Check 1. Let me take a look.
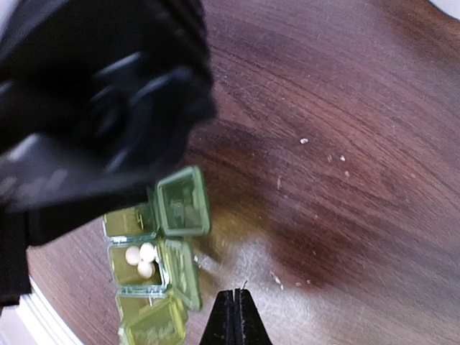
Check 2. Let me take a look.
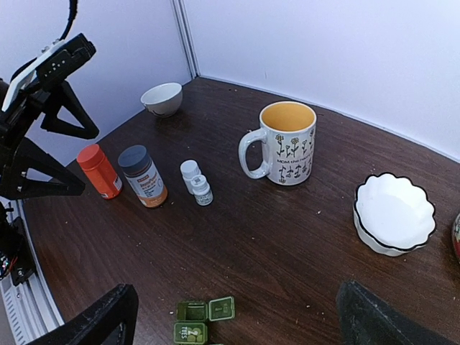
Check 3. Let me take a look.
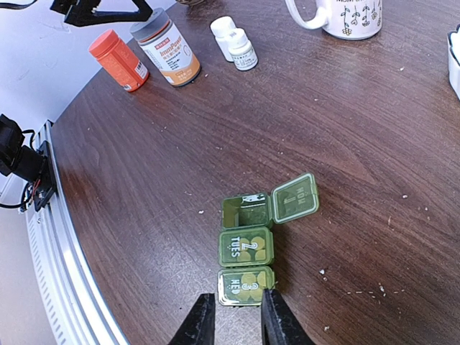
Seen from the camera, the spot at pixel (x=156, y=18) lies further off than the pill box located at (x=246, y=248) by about seven centimetres.
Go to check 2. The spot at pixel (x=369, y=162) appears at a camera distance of forty-three centimetres.
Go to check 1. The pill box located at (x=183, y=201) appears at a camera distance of eleven centimetres.
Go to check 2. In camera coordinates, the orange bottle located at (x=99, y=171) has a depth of forty-one centimetres.
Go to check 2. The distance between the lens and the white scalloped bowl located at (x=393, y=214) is thirty-three centimetres.
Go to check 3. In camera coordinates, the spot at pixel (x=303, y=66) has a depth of twenty-six centimetres.
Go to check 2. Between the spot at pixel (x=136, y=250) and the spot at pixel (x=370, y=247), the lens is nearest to the spot at pixel (x=370, y=247).
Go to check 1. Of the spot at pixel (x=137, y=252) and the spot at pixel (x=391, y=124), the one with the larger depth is the spot at pixel (x=137, y=252).
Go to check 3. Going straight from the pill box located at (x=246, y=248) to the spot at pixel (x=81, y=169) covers thirty-one centimetres.
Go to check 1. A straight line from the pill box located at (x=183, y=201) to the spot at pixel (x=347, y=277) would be nine centimetres long.
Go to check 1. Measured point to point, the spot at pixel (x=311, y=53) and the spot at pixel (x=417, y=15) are eight centimetres apart.
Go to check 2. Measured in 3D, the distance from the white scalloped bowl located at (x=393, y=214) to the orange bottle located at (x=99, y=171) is fifty-one centimetres.
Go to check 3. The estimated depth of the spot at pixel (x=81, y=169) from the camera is thirty-four centimetres.
